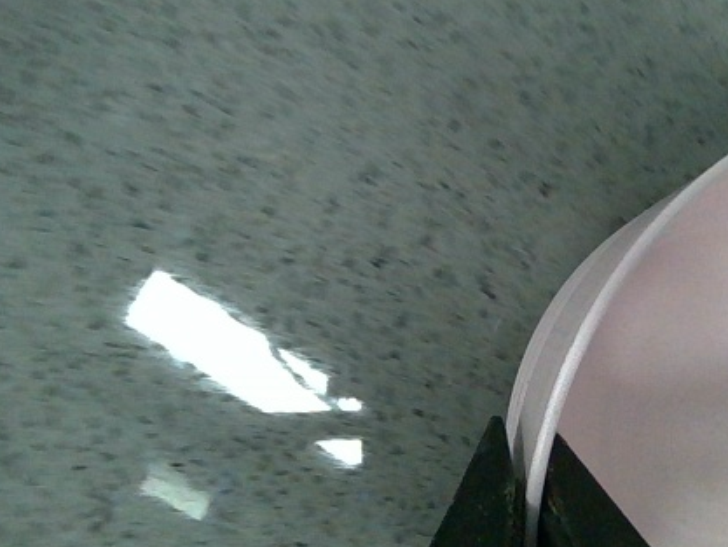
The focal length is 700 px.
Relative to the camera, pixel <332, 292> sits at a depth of 148 mm.
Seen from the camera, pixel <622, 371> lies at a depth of 135 mm.
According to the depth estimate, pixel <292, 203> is 148 mm from the camera.
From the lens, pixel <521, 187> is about 145 mm away.
